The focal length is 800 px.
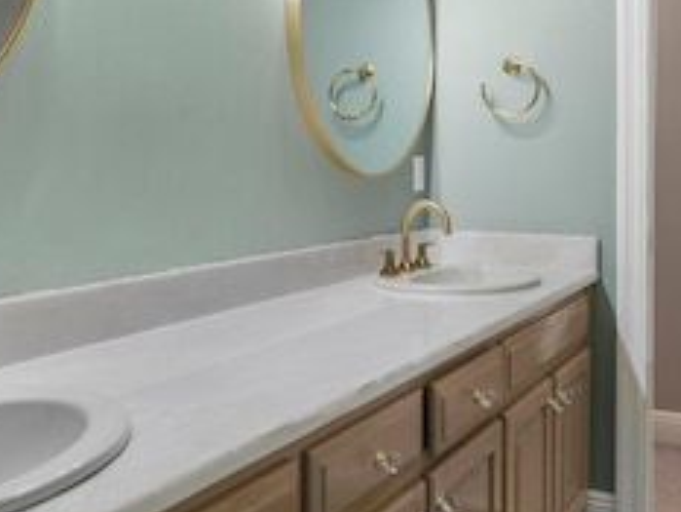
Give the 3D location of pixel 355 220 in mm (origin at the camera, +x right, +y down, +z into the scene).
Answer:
(47, -111, 2289)

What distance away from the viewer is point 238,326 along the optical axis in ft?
5.40

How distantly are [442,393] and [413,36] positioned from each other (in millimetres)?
1369

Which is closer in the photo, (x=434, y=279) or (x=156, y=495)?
(x=156, y=495)

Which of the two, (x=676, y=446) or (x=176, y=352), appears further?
(x=676, y=446)

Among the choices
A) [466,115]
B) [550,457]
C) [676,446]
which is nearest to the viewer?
[550,457]

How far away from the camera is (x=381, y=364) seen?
1330 mm

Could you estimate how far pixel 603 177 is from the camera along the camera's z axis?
2376 millimetres

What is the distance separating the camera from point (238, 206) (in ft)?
6.05

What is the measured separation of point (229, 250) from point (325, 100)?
52 cm

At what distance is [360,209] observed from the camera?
2.31 metres

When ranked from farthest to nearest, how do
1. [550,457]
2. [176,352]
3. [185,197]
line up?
[550,457]
[185,197]
[176,352]

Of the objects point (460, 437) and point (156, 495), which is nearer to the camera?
point (156, 495)

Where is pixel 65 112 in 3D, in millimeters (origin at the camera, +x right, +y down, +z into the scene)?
(-484, -260, 1417)

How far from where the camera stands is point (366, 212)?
7.68 feet

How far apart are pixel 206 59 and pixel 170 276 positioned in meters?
0.47

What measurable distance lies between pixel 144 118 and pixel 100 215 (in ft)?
0.70

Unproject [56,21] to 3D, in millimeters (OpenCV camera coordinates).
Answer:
(-494, -414, 1375)

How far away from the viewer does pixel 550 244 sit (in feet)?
8.09

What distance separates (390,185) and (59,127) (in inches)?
48.3

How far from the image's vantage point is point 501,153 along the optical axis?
8.32ft

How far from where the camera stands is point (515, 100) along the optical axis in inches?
98.2

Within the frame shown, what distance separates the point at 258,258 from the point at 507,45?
1.17m
